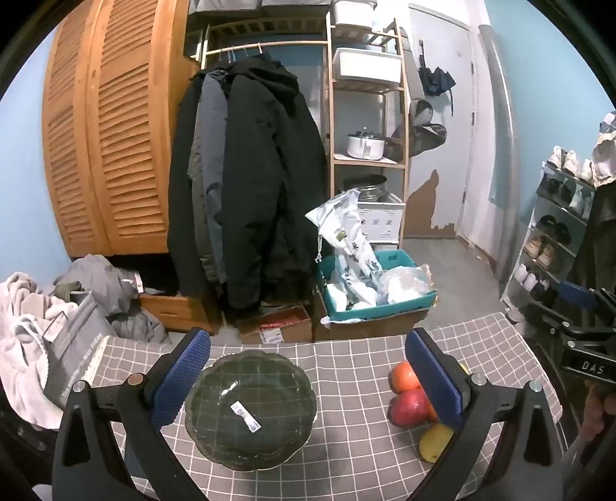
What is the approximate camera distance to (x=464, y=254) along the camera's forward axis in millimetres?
1597

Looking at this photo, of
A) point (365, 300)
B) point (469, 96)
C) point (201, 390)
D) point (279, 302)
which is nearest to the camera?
point (201, 390)

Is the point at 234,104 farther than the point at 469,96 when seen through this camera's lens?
No

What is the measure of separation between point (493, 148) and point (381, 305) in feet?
5.385

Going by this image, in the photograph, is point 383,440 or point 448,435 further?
point 383,440

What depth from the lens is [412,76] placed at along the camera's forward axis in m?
0.668

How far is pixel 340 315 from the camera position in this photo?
0.629 meters

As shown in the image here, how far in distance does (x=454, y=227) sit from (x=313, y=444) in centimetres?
207.2

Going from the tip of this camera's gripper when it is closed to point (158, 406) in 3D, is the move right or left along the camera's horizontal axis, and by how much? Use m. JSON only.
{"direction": "left", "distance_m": 0.050}

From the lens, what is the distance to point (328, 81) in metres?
0.663

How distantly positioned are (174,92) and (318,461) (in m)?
0.956

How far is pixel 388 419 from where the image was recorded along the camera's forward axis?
13.79 inches

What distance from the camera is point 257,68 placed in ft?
1.621

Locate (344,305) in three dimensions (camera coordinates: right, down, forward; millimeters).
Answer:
(114, 137, 694)

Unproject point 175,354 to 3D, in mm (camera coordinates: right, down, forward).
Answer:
(-53, 38, 80)

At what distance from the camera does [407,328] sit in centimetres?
72.2

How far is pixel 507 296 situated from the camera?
1.061 m

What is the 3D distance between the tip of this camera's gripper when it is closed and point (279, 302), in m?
0.895

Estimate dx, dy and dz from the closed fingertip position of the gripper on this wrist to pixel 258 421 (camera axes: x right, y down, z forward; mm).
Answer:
(-87, 261, 224)

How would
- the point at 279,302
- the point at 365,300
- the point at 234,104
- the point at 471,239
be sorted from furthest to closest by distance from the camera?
the point at 471,239
the point at 279,302
the point at 365,300
the point at 234,104

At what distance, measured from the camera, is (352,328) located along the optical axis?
0.667 meters

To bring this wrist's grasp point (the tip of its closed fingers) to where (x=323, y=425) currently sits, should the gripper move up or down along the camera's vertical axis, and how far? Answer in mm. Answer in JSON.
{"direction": "down", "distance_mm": 250}

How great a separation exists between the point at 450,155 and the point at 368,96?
1.016 meters

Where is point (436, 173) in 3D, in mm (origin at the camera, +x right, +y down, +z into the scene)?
(1003, -672, 1544)

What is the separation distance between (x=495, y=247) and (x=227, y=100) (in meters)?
1.962

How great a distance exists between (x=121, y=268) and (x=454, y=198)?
2.296 meters

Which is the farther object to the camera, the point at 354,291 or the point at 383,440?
the point at 354,291
